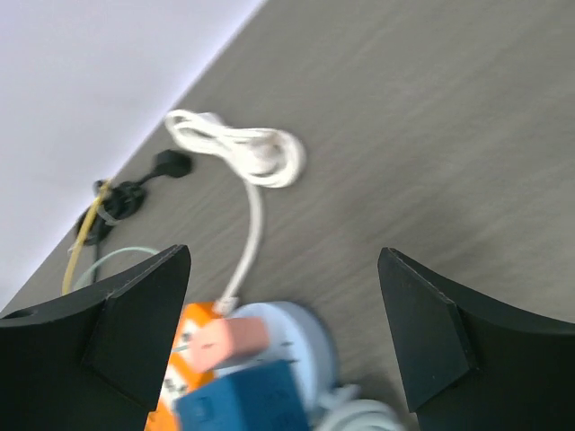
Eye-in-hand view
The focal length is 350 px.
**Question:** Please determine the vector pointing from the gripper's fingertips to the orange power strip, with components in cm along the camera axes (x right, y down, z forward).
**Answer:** (-9.4, 13.1, 16.5)

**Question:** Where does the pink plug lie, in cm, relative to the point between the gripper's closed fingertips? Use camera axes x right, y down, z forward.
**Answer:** (-3.8, 6.6, 8.4)

